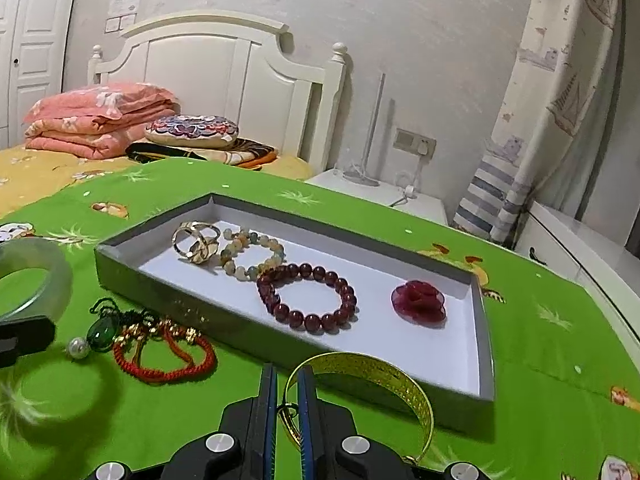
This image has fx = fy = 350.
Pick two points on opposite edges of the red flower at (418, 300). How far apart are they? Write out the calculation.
Actual size: about 3.5 cm
Edges: (418, 280), (418, 322)
Size in pixels = 322 - 280 = 42 px
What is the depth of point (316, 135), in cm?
140.4
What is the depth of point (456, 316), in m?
0.29
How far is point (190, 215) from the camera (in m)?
0.34
